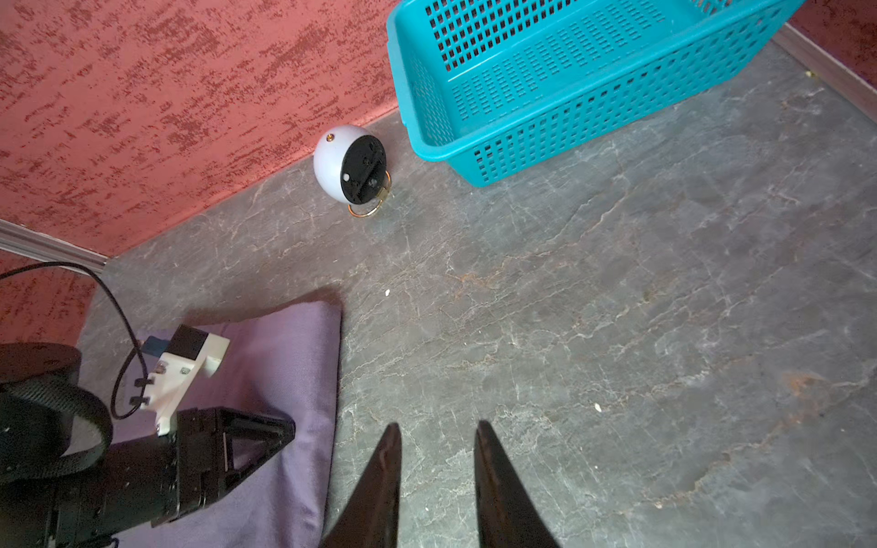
Relative to the end effector, the trousers at (290,361) falls on the left.
Counting only the direction the gripper points, the trousers at (290,361) is ahead of the jaw tips by 21 centimetres.
